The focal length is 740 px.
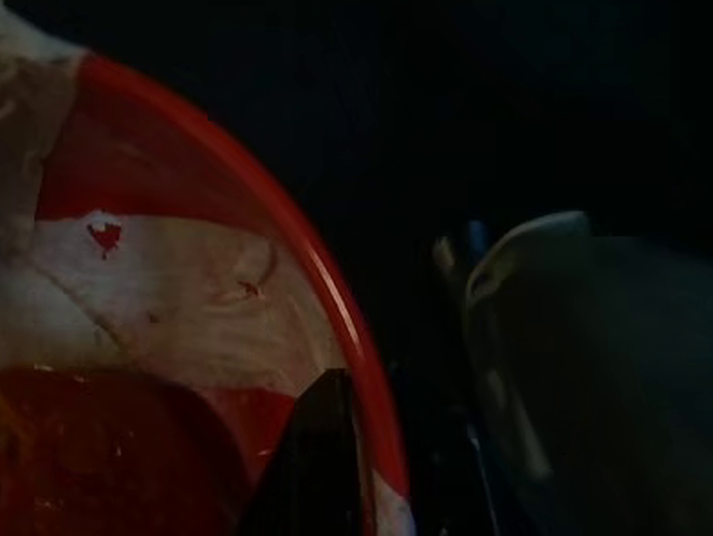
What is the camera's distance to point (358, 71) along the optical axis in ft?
1.946

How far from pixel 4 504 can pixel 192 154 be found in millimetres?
64

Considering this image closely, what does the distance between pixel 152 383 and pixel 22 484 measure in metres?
0.029

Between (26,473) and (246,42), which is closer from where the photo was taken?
(26,473)

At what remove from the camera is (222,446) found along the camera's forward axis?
0.133m

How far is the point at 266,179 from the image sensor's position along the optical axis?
0.085 metres

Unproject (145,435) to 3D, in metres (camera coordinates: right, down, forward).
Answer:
(-0.036, 0.029, 0.123)

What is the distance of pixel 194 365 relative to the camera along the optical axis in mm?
135

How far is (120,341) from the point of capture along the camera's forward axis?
13.7cm

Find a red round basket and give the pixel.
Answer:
(154, 159)

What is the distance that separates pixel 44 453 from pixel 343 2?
530 millimetres

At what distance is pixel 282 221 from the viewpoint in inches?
3.31

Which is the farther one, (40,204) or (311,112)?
(311,112)

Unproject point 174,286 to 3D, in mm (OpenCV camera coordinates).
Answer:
(-32, 3, 130)

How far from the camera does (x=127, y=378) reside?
132mm

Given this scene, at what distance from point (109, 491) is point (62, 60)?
68mm

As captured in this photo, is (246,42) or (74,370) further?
(246,42)

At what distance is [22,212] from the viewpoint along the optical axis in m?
0.123
